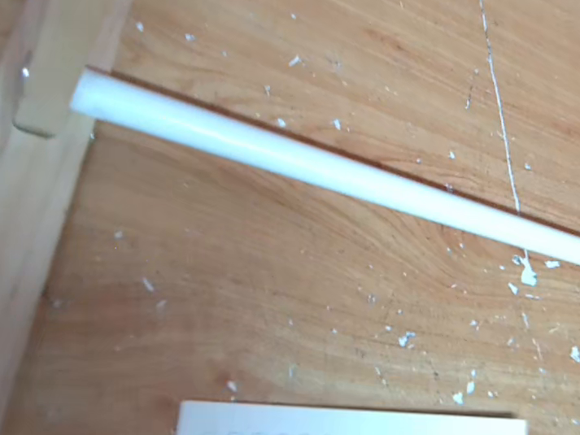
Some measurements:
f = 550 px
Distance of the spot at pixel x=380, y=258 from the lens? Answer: 23.1 cm
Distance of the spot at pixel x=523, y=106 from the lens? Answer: 30.5 cm
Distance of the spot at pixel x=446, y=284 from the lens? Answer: 24.1 cm
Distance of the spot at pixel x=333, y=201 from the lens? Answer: 23.0 cm
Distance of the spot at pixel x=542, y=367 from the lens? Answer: 24.8 cm
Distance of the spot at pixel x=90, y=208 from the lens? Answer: 19.2 cm
